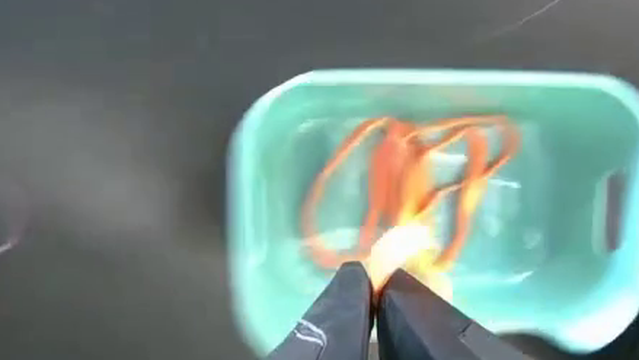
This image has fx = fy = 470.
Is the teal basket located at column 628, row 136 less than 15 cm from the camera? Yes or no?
No
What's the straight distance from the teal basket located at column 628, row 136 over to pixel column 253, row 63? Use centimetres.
16.9 cm
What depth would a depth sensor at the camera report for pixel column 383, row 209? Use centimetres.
21.8 cm
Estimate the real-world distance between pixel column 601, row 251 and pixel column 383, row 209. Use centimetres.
10.0 cm
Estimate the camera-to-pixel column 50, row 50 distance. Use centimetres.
21.6 cm
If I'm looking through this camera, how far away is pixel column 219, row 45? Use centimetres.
22.1 cm
